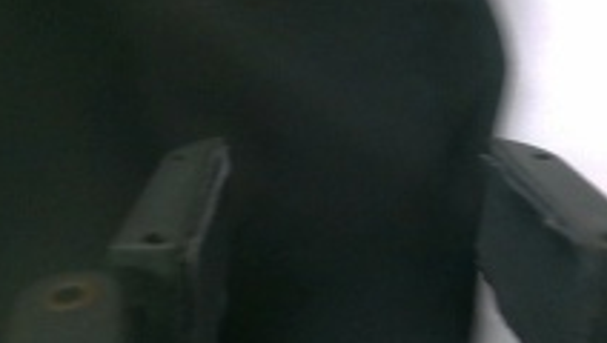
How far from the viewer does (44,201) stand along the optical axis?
0.130 meters

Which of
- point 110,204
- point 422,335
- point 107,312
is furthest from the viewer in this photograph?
point 110,204

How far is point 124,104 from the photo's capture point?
0.141m

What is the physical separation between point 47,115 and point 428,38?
9.1 cm

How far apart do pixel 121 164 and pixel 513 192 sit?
3.27 inches

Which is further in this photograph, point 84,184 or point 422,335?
point 84,184

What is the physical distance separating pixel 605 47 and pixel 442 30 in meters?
0.039

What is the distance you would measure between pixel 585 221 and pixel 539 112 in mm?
68

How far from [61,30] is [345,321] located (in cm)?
10.5

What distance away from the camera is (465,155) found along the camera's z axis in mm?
124

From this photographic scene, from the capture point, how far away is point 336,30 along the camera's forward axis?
0.150 metres

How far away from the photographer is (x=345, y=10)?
15.4cm

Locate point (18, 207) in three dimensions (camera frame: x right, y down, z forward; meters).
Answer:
(-0.059, 0.007, 0.129)

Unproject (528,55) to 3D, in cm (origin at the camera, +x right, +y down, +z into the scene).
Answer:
(5.3, -2.7, 14.6)

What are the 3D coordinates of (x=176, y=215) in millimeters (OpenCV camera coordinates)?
(-16, 6, 78)

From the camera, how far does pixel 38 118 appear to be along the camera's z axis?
0.142 meters

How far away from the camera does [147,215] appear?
7.8 cm

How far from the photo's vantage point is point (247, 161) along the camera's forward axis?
0.128 meters

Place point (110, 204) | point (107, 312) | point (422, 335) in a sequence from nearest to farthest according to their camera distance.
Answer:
point (107, 312) < point (422, 335) < point (110, 204)

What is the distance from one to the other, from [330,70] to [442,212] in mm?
44

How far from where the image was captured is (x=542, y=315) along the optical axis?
3.10 inches

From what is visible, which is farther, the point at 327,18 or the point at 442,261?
the point at 327,18
